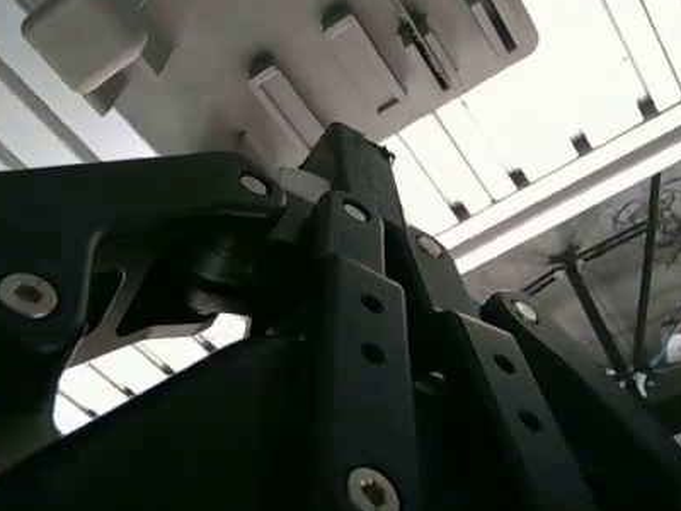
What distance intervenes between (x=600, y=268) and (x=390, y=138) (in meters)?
1.227

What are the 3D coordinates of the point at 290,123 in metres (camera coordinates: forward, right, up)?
(0.358, -0.027, 0.071)

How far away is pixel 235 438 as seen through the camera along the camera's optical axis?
75mm

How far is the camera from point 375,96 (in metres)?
0.352

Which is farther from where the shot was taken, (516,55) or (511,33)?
(516,55)

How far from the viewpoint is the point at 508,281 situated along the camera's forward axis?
1.505 metres

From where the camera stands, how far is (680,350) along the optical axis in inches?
64.30

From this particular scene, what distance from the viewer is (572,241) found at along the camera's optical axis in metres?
1.448

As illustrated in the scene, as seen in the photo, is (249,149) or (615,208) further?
(615,208)

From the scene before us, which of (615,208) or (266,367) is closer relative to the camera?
(266,367)

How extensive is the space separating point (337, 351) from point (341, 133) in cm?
9.4

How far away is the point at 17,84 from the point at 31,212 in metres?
0.318

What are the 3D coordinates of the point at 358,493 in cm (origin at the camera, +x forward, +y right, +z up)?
(6.8, 0.2, -2.3)

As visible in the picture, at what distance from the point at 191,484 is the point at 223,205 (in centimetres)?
4.9

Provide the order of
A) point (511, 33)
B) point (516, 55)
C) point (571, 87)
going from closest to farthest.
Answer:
point (511, 33)
point (516, 55)
point (571, 87)

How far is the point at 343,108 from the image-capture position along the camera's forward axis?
36.3 cm

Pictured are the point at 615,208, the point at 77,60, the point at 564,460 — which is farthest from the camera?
the point at 615,208

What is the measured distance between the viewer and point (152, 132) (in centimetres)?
36.9

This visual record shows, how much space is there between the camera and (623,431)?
0.105 meters

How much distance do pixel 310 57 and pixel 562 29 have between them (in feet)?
0.436

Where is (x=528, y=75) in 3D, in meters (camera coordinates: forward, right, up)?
(0.366, 0.102, 0.098)

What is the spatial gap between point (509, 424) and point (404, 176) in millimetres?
322

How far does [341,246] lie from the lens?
0.366 feet
